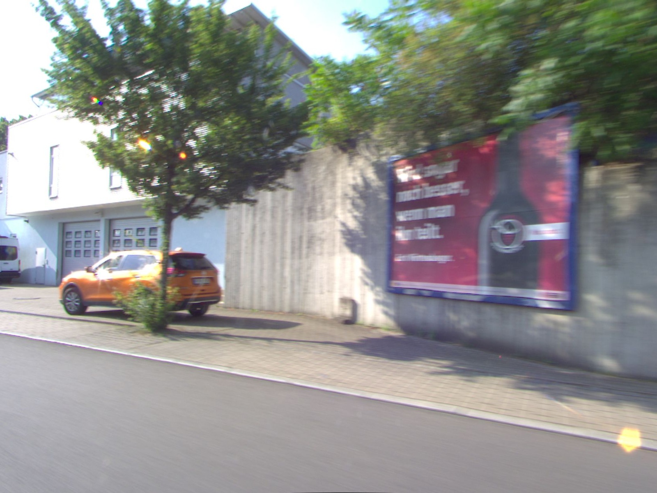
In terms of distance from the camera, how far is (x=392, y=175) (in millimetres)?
8455

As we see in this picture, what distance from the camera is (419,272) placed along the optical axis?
7.74m

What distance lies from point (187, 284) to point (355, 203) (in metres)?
4.34

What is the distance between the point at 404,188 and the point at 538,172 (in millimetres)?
2750

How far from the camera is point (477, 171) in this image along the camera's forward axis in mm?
6755

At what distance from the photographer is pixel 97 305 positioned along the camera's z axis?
10312 mm

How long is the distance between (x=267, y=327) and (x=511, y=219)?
5.44 meters

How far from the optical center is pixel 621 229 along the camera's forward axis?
499 cm

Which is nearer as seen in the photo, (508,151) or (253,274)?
(508,151)

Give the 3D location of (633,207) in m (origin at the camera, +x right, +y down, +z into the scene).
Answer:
(3.81, -0.47, 4.93)

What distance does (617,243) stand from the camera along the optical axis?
5041 millimetres

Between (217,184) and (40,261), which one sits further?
(40,261)

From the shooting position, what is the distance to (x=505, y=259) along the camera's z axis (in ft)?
20.5

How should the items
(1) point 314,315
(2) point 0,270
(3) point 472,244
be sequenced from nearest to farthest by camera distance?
(3) point 472,244 < (1) point 314,315 < (2) point 0,270

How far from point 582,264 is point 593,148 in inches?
59.9

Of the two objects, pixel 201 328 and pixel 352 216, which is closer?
pixel 201 328

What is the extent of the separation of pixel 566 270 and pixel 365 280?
4.50m

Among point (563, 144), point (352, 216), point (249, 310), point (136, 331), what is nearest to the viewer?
point (563, 144)

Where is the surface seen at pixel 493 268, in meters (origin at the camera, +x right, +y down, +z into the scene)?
(2.67, 0.35, 6.43)

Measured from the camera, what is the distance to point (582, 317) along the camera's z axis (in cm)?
532

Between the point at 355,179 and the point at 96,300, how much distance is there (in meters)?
7.08

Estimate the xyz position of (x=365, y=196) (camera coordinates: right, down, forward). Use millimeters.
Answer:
(864, -1120, 9387)

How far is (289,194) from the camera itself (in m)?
11.7
